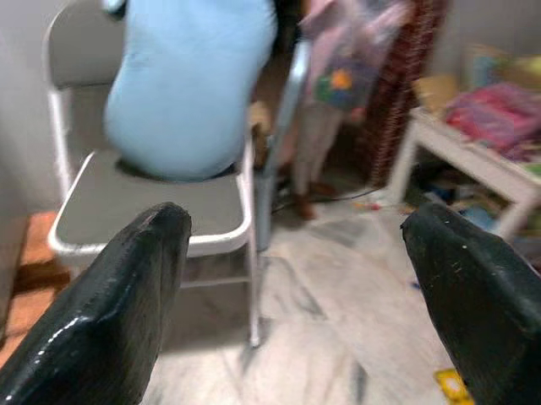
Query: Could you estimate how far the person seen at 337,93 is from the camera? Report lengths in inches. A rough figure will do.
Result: 41 in
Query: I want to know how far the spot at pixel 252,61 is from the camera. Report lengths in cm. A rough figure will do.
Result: 74 cm
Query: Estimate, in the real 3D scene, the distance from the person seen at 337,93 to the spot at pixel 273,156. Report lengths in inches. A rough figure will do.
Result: 11 in
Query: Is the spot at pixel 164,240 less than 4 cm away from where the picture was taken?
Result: no
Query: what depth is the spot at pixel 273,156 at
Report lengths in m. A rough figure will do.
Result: 1.00 m
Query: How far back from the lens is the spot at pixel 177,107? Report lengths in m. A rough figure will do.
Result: 0.74 m
